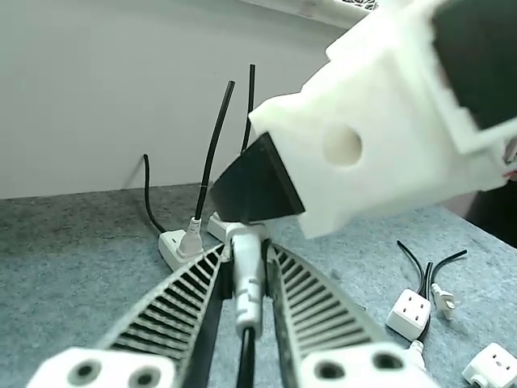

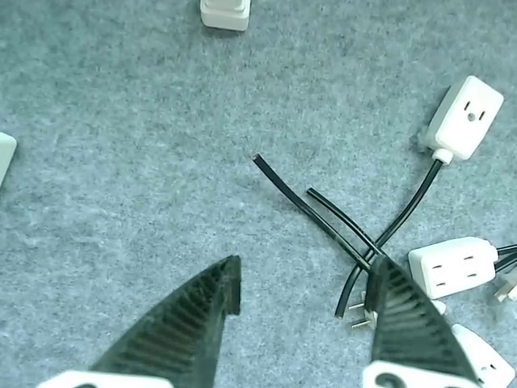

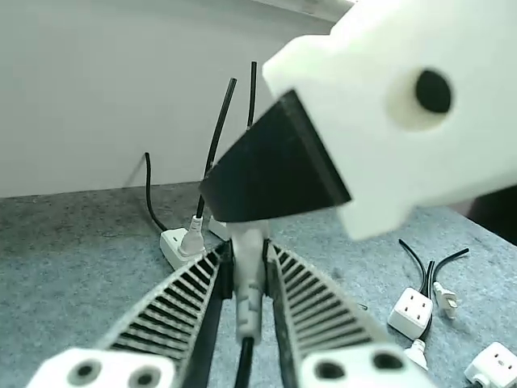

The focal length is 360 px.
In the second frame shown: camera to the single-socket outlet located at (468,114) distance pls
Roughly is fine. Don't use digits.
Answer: Twenty-three centimetres
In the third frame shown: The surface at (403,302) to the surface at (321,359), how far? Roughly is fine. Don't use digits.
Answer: Thirty-four centimetres
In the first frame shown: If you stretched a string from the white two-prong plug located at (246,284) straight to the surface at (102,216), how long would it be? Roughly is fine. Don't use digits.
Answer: Thirty-eight centimetres
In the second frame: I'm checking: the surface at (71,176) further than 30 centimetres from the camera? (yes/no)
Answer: No
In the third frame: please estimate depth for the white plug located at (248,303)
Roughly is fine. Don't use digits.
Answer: Twelve centimetres
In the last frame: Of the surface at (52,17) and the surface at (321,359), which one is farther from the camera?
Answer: The surface at (52,17)
